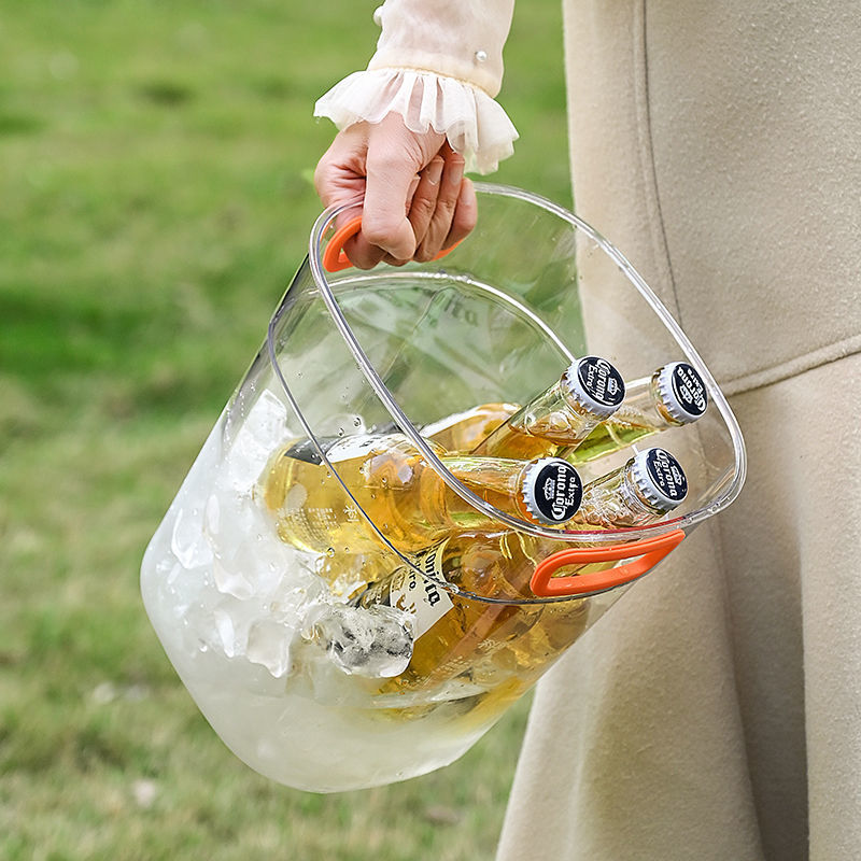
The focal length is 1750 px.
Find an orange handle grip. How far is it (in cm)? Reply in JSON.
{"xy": [601, 554], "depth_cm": 72.5}
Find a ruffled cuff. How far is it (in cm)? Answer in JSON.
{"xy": [426, 110], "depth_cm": 77.9}
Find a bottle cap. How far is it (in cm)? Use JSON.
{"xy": [552, 490], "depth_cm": 72.0}
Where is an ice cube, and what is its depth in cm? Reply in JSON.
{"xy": [366, 639], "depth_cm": 75.7}
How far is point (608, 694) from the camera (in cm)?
90.5
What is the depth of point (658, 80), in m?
0.857
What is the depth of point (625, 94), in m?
0.869
